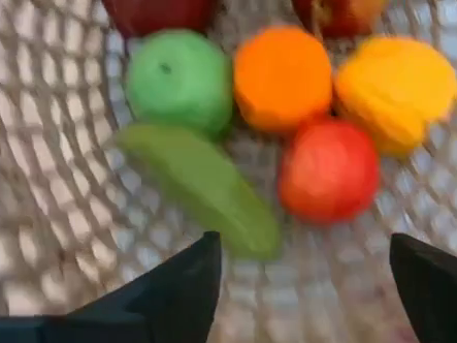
A gripper sweeps horizontally across the image from the right edge to the left edge. Which does it pass first, the green apple near (180,81) or the yellow pepper near (395,87)?
(a) the green apple
(b) the yellow pepper
(b)
For an arm entering from the right edge of the camera's view, which of the yellow pepper near (395,87) or the green apple near (180,81) is first in line?
(a) the green apple
(b) the yellow pepper
(b)
With a gradient filter shading the upper part of the frame, which of the red apple near (328,170) or the green apple near (180,81) receives heavier shading?
(a) the red apple
(b) the green apple
(b)
